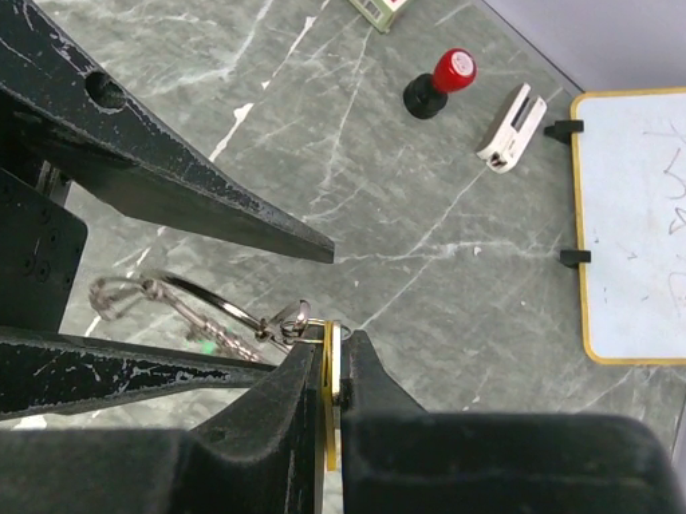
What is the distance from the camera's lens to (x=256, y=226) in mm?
154

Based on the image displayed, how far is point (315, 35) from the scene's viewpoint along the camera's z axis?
1.659 ft

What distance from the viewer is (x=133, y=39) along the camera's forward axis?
437 mm

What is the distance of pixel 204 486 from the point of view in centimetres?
3.7

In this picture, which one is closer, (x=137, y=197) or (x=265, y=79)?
(x=137, y=197)

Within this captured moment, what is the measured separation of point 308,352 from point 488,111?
515 mm

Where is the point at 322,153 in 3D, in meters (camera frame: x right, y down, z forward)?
(-0.019, -0.094, 0.486)

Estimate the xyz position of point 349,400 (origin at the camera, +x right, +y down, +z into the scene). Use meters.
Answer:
(0.001, 0.025, 0.092)

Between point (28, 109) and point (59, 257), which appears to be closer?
point (28, 109)

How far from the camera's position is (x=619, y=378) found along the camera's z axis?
58.0 cm

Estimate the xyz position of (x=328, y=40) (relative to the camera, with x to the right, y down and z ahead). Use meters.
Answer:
(-0.013, -0.207, 0.511)

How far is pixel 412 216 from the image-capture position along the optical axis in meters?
0.510

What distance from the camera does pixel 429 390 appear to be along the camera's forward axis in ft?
1.583

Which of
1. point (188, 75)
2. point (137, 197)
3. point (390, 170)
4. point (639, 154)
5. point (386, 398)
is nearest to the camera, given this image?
point (386, 398)

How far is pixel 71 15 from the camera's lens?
422mm

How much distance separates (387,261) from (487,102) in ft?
0.738

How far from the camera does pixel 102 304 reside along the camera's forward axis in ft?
1.269

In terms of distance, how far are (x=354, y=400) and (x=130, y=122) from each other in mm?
82

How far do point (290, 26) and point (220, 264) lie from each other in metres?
0.236

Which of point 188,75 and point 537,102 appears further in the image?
point 537,102

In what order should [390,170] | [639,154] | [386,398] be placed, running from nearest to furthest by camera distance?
[386,398] < [390,170] < [639,154]

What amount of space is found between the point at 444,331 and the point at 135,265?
279 mm

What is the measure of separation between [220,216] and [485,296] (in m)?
0.421
